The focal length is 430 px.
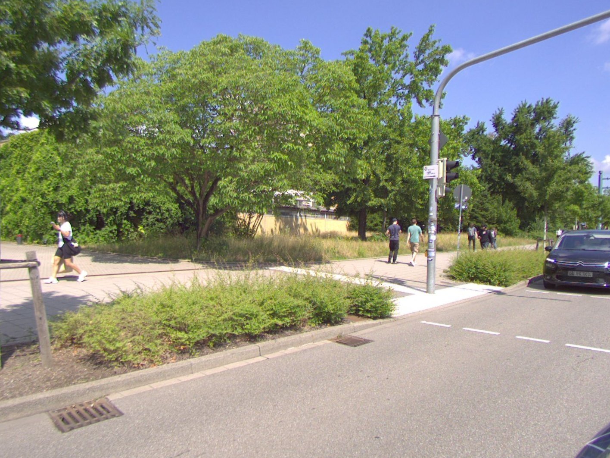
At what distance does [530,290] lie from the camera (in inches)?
468

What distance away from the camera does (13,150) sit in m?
22.3

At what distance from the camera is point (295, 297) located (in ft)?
23.7

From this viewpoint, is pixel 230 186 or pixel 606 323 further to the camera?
pixel 230 186

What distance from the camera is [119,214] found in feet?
70.1

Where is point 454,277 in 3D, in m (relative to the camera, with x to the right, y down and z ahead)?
(4.50, 1.44, 13.62)

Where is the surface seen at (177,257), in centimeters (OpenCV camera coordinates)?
(-455, 99, 1484)

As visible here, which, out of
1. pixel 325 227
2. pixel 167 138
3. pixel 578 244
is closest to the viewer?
pixel 167 138

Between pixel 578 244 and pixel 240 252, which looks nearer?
pixel 578 244

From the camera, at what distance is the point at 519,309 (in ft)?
29.2

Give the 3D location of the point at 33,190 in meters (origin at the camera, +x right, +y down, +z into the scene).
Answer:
(-13.04, -1.77, 19.25)

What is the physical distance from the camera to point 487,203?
54.0 metres

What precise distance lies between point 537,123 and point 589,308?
61758 mm

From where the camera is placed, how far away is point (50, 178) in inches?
746

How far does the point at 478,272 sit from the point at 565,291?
222 cm

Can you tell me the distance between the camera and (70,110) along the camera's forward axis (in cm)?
406

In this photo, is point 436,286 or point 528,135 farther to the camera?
point 528,135

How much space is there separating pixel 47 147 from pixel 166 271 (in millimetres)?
12517

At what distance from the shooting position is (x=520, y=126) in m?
58.3

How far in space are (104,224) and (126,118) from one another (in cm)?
1819

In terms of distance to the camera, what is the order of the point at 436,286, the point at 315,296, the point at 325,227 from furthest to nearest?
the point at 325,227 → the point at 436,286 → the point at 315,296

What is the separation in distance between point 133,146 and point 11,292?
18.3ft

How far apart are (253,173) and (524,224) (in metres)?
59.1
